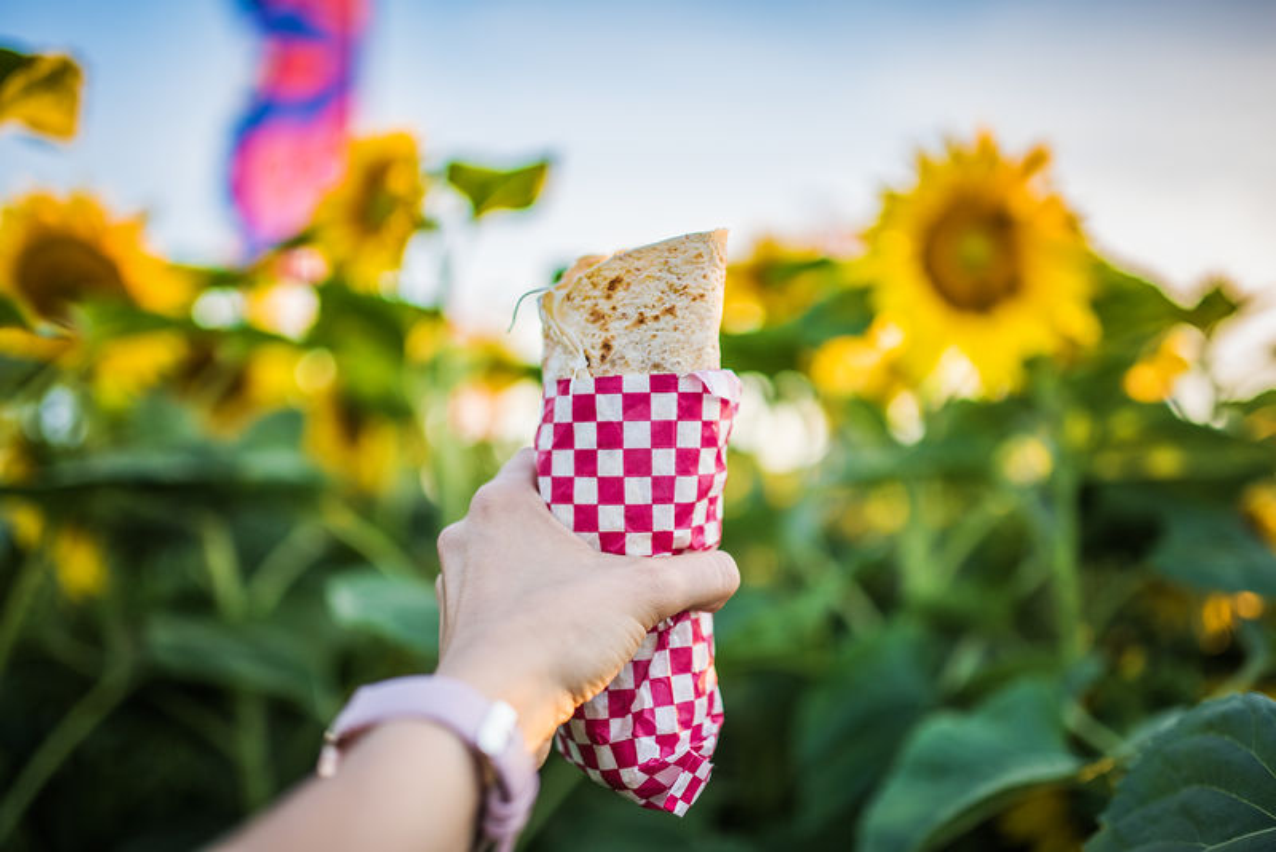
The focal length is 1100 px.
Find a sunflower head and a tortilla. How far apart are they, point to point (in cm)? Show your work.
Sunflower head: pixel (981, 265), depth: about 86.6 cm
Tortilla: pixel (638, 310), depth: about 41.3 cm
Gap across the image: about 28.2 cm
Depth gap = 86.6 - 41.3 = 45.3 cm
Straight-line distance = sqrt(gap across the image^2 + depth gap^2) = sqrt(28.2^2 + 45.3^2) = 53.4 cm
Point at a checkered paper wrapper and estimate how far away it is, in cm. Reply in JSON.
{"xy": [645, 511], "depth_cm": 39.5}
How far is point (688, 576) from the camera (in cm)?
38.8
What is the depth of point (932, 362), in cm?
84.3
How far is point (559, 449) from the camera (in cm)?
40.5
